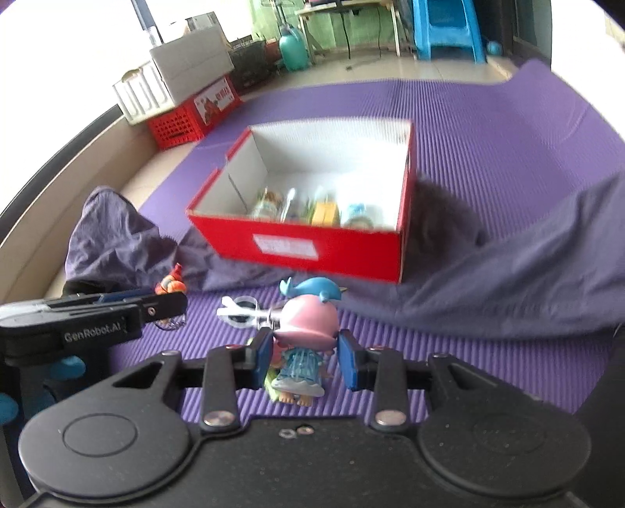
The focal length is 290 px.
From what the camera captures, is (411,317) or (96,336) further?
(411,317)

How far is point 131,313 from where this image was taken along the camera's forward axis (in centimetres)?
13.1

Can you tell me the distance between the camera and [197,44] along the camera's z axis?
0.757 meters

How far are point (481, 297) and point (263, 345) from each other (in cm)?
24.9

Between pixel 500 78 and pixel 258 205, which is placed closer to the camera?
pixel 258 205

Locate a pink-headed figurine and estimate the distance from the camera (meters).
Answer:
(307, 332), 0.132 meters

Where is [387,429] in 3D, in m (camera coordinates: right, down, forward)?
(0.017, 0.035, 0.053)

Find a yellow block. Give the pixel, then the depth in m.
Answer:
(325,213), 0.394 m

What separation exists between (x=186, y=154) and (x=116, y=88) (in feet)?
1.325

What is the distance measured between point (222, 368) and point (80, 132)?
110.4cm

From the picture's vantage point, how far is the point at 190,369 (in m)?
0.085

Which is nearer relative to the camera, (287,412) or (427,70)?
(287,412)

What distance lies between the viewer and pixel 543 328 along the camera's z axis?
0.225 metres

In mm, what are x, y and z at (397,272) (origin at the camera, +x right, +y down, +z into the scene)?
(103, 9, 320)

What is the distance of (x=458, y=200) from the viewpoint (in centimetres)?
37.7

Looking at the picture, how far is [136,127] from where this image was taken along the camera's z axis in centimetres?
86.5

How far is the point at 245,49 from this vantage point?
1032 millimetres

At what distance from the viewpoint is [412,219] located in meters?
0.385

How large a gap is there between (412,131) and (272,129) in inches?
9.07
